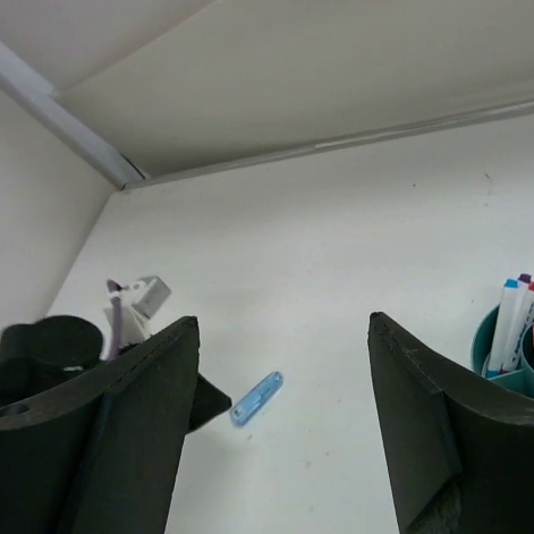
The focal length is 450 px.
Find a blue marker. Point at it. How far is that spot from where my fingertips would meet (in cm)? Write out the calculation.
Where the fingertips would meet: at (283, 323), depth ≈ 14.9 cm
Blue marker: at (257, 397), depth ≈ 58.2 cm
Ahead = object depth - fingertip depth = 58.2 - 14.9 = 43.3 cm
Right of the fingertips ≈ -4.9 cm
Down from the fingertips ≈ 15.2 cm
Straight-line distance = √(ahead² + right² + down²) = √(43.3² + (-4.9)² + 15.2²) = 46.2 cm
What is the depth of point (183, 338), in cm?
12.7
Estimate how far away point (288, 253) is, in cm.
72.1
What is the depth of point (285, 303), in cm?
66.8
